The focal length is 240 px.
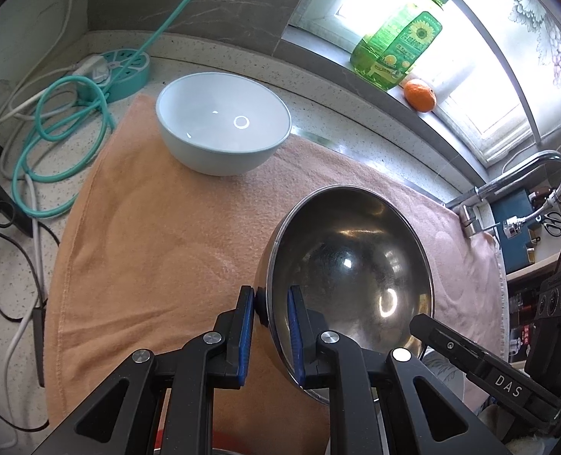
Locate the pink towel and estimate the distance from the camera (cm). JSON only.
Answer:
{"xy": [153, 238], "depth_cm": 15.7}

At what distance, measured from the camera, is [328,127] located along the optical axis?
1.175ft

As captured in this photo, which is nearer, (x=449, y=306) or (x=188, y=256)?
(x=188, y=256)

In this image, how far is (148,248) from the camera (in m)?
0.153

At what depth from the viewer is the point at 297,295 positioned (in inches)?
4.26

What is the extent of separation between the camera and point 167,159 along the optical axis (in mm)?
184

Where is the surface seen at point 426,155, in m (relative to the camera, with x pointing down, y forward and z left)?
(-0.168, 0.452, -0.340)

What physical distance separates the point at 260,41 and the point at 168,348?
0.409m

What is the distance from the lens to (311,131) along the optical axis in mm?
335

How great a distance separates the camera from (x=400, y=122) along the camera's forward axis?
39.8 centimetres

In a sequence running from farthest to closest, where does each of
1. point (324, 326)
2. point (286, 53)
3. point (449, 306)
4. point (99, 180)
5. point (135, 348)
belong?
point (286, 53) > point (449, 306) > point (99, 180) > point (135, 348) > point (324, 326)

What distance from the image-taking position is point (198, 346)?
70 millimetres

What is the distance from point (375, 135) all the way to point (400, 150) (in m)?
0.073

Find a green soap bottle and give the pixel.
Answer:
[398,47]

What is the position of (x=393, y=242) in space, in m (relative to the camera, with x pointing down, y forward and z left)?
(0.012, 0.177, -0.094)

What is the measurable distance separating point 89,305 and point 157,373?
10.9 centimetres

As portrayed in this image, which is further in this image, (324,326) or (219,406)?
(219,406)

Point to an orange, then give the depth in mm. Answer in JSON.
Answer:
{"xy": [421, 95], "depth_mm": 344}

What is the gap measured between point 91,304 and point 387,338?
0.735ft

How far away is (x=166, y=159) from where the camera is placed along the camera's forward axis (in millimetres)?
183

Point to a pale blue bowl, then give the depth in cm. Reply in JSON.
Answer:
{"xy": [224, 127], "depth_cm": 18.8}
